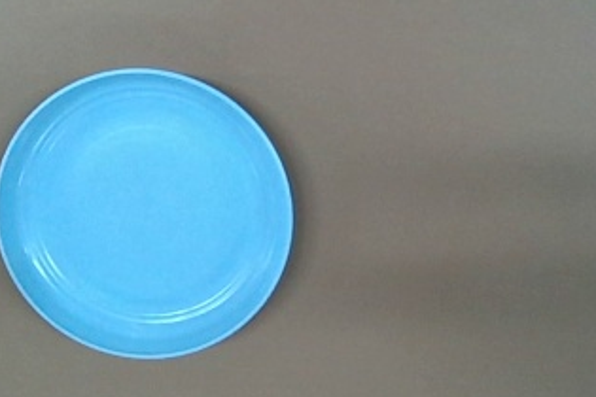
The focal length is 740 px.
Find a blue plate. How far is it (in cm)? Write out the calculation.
Position in the image: (142, 199)
Endpoints: (143, 70), (143, 356)
Span in pixels = 356 − 70 = 286 px
Actual span ≈ 19.9 cm
Depth = focal length × actual span / span in pixels = 740 × 19.9 / 286 = 51.5 cm
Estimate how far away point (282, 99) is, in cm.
49.3
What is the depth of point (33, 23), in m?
0.486
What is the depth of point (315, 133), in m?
0.497
